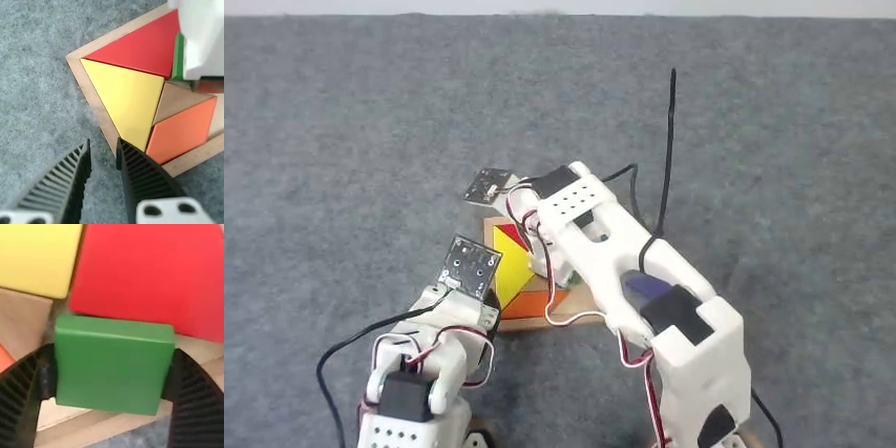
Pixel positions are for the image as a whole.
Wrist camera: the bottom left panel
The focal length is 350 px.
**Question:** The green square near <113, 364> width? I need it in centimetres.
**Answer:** ~3.5 centimetres.

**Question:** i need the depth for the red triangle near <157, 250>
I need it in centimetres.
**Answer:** ~9.9 centimetres.

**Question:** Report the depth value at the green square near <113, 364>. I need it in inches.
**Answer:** ~4.3 inches.

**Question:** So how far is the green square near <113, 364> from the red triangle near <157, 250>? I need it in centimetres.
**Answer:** ~3.8 centimetres.

